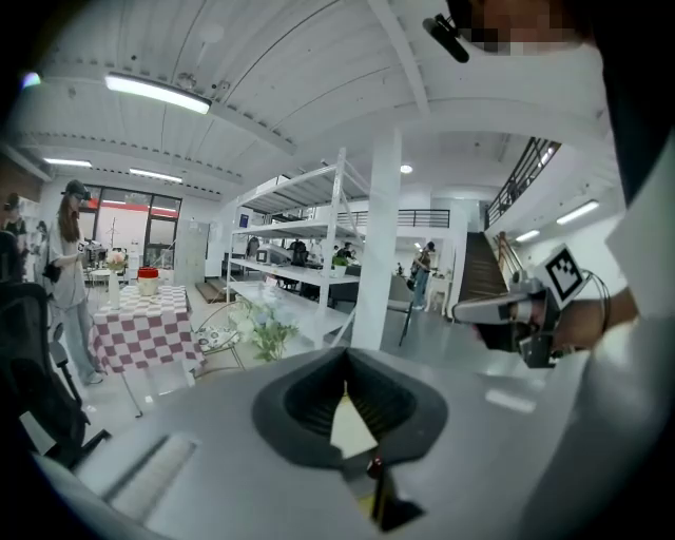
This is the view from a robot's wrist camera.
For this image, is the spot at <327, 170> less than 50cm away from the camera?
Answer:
No.
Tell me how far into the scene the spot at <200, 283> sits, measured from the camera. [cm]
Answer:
368.9
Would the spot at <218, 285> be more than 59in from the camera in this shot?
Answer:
Yes.
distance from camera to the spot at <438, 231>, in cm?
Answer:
596.0
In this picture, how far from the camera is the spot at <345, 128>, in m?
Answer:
1.601
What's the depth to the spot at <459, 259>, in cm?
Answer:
258.2
